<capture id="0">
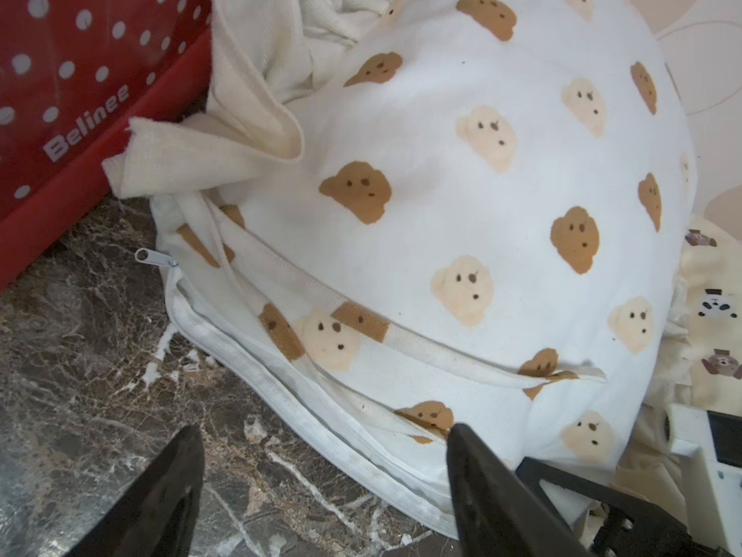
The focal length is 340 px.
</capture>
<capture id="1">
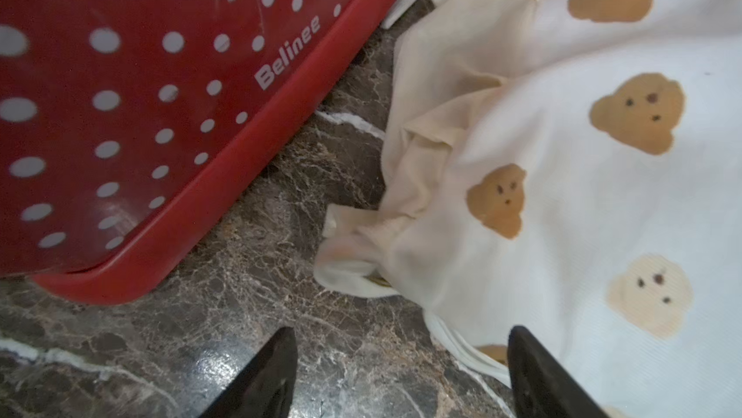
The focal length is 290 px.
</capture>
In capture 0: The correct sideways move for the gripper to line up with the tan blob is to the right.
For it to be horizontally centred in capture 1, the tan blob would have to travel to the left.
